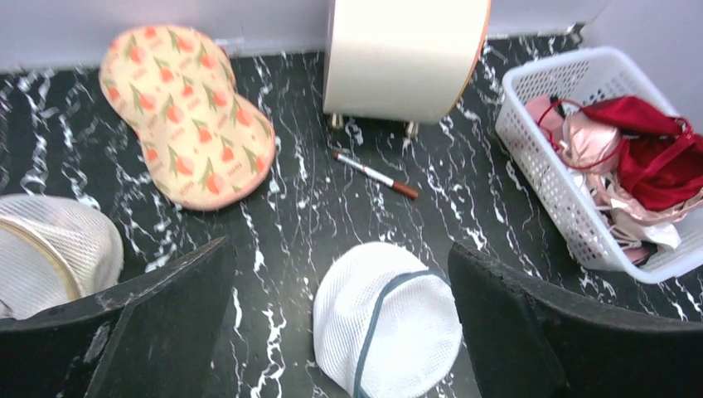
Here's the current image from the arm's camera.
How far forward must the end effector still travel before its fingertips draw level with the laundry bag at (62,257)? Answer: Along the gripper's pointing direction, the laundry bag at (62,257) lies ahead of the fingertips by 9.6 centimetres.
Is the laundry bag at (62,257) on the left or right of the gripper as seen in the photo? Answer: The laundry bag at (62,257) is positioned to the gripper's left.
